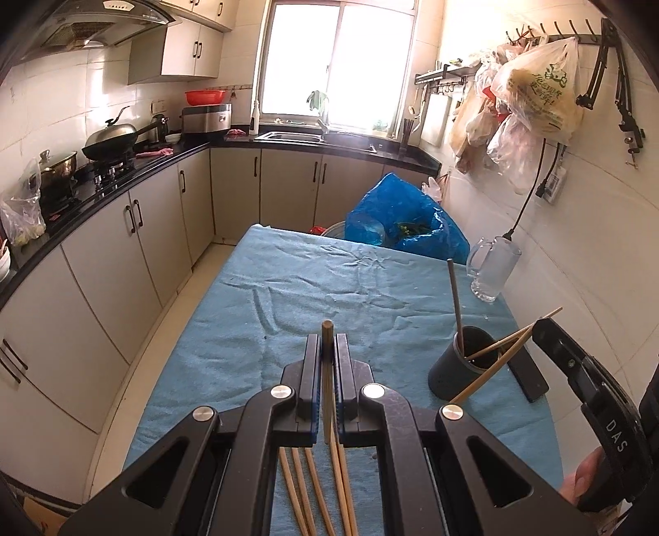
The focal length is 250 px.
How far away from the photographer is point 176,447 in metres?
0.050

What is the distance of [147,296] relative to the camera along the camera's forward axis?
1.011 meters

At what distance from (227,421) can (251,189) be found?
1637 mm

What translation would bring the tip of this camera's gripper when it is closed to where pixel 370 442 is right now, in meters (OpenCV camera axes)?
(0.014, 0.017, -0.064)

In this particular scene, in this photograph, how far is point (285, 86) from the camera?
5.254 feet

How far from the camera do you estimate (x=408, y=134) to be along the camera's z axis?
5.280ft

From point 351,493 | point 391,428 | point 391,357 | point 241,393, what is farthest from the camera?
point 391,357

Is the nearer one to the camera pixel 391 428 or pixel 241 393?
pixel 391 428

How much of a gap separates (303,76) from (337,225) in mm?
1531

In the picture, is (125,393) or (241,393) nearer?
(241,393)

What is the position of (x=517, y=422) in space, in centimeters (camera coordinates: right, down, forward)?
(33.7, 25.8, 29.3)

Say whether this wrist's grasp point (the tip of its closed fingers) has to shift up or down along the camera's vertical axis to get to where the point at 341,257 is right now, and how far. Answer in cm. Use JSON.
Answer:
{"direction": "up", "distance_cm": 7.9}

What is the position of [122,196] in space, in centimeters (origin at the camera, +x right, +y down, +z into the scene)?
(-80.5, -31.0, 71.7)

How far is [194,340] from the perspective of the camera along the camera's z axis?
35.3 cm

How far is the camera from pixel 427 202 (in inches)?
33.45

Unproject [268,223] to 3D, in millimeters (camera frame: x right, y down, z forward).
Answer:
(-397, -358, 1668)

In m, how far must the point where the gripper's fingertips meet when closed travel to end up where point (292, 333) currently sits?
0.285

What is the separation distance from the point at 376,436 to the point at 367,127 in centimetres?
210.4

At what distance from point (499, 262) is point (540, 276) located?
214 mm

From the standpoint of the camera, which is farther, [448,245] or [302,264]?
[448,245]

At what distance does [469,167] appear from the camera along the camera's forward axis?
0.949 metres

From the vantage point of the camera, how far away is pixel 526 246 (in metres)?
0.605

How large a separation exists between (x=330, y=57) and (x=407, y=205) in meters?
1.562

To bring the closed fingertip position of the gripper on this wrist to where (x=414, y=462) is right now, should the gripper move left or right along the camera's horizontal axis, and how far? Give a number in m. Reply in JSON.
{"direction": "right", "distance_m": 0.022}

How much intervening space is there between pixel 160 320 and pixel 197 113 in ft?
4.053

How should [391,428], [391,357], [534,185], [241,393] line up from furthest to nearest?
[534,185] > [391,357] > [241,393] > [391,428]

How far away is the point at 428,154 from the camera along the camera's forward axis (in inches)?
58.97
